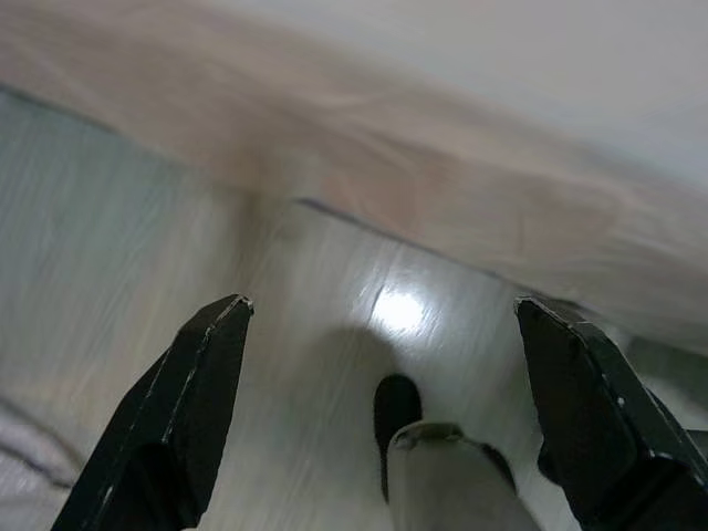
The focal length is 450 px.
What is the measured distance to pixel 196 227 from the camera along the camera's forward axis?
2.215 ft

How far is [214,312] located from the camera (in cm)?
9.6

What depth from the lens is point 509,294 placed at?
2.183 ft

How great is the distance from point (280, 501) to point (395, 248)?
42.1cm

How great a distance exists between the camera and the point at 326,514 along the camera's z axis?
681 millimetres

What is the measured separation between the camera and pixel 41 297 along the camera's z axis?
0.676m

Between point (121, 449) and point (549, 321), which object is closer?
point (121, 449)

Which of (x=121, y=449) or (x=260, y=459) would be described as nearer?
(x=121, y=449)

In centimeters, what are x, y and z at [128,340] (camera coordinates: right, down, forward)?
(-34.4, 11.2, 67.0)

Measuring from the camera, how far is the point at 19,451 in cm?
65.9

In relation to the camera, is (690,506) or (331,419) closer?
(690,506)

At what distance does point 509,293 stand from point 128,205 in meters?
0.589

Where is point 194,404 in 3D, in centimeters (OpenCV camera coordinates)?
(-2.7, 2.3, 7.4)

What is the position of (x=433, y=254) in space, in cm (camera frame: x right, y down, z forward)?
(11.0, -1.5, 66.2)

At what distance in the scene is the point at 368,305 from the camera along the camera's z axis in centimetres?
66.1

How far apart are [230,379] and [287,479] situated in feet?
2.162

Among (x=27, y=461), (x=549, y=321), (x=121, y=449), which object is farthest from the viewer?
(x=27, y=461)

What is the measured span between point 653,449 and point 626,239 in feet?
0.852

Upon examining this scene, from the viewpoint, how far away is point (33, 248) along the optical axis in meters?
0.681

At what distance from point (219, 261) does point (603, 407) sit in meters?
0.646

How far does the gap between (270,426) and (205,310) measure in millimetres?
626

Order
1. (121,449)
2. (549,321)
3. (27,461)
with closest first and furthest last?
(121,449)
(549,321)
(27,461)

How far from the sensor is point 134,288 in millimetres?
674
